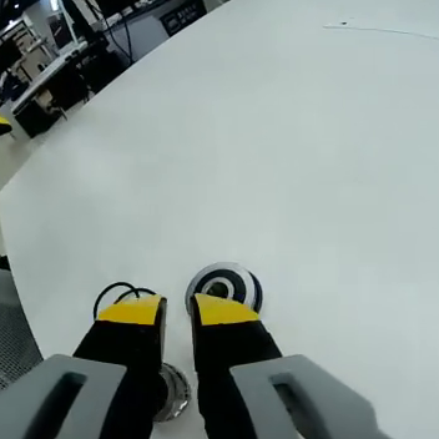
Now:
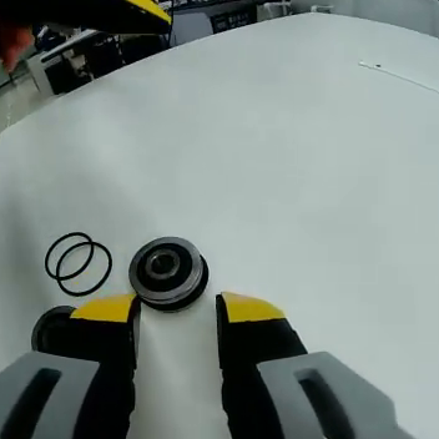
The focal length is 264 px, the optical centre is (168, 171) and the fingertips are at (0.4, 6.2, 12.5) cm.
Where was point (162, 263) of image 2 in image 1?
[216, 291]
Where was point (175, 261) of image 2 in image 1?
[228, 287]
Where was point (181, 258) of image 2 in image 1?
[233, 283]
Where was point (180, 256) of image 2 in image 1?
[231, 280]
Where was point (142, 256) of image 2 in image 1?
[194, 290]
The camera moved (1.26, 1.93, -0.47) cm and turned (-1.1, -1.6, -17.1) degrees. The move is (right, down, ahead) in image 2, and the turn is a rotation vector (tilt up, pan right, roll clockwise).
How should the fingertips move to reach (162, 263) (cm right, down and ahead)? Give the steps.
Same point in image 1: (216, 291)
Lens distortion: too large to triangulate
Depth: about 13.7 cm
Right of the camera: about -0.3 cm
Down from the camera: about 5.0 cm
Offset = (right, down, depth) - fingertips = (-0.3, 5.0, 13.7) - (0.4, 6.2, 12.5) = (-0.7, -1.2, 1.2) cm
Between the fingers? maybe
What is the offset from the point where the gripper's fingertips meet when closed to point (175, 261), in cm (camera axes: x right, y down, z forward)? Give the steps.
Same point in image 1: (228, 287)
Lens distortion: too large to triangulate
Depth: about 13.5 cm
Right of the camera: about 0.4 cm
Down from the camera: about 4.8 cm
Offset = (right, down, depth) - fingertips = (0.4, 4.8, 13.5) - (0.4, 6.2, 12.5) = (0.0, -1.4, 1.0) cm
Between the fingers? maybe
